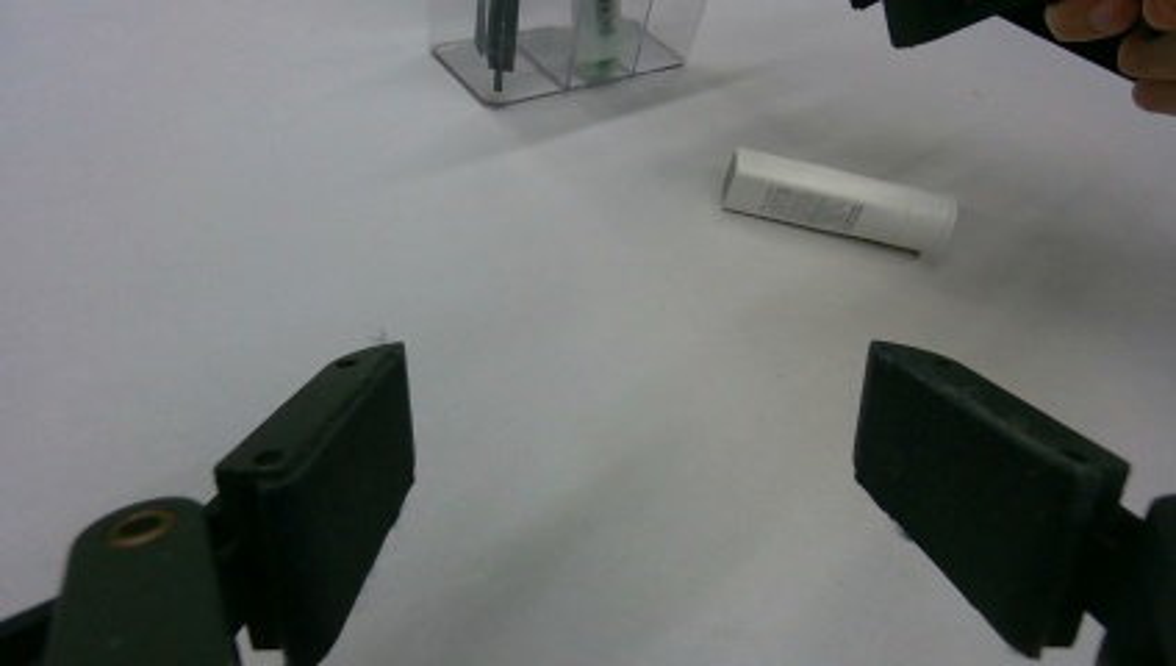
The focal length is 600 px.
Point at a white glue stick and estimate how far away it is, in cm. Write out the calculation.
Position in the image: (786, 190)
Endpoints: (729, 177), (953, 229)
Size in pixels = √((953 − 729)² + (229 − 177)²) = 230 px
Actual size ≈ 9.1 cm
Depth = focal length × actual size ÷ size in pixels = 600 × 9.1 ÷ 230 = 23.7 cm
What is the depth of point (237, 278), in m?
0.182
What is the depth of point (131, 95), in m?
0.228
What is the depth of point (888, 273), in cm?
24.3
